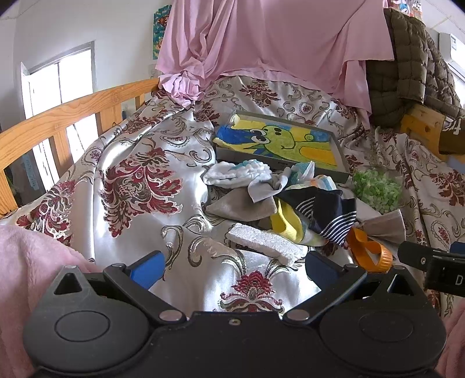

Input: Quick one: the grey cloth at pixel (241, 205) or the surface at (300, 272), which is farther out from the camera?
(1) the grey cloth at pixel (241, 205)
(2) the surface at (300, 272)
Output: 1
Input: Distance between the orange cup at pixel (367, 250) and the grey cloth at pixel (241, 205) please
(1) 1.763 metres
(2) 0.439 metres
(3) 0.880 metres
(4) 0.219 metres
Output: 4
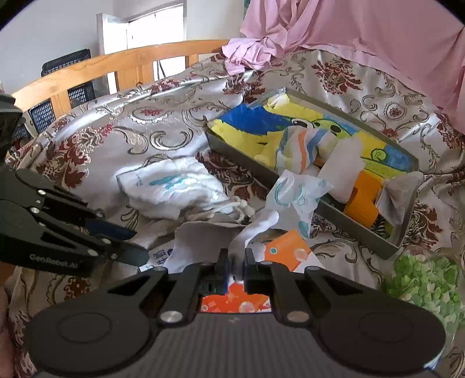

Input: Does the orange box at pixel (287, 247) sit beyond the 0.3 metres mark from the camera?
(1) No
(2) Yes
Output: 1
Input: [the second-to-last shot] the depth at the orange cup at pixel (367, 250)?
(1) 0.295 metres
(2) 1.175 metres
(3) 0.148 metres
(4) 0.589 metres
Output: 1
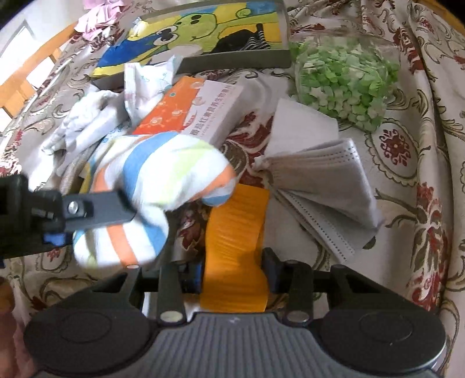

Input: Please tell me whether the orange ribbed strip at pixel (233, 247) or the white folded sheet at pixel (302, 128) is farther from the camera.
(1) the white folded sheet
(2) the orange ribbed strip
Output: 1
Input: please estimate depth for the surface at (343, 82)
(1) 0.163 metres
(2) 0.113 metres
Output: 1
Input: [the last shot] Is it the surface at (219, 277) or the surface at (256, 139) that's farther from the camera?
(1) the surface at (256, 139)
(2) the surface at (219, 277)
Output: 1
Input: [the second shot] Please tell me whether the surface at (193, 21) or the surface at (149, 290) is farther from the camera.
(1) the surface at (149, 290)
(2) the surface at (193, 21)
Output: 2
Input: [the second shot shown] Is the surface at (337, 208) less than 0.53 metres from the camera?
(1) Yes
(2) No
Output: 1
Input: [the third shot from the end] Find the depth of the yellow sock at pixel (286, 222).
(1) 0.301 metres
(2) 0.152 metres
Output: 1
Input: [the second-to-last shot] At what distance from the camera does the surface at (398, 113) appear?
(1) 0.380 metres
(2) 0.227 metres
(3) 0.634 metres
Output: 1
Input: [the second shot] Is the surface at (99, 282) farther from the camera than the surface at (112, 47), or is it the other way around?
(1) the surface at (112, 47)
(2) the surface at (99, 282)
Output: 1
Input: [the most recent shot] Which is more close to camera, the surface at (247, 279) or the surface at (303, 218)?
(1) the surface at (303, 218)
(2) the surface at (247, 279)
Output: 2
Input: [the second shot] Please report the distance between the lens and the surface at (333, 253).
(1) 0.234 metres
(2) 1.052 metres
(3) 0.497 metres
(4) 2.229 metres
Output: 1
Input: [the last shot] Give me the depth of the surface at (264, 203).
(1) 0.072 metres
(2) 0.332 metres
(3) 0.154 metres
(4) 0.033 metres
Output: 3
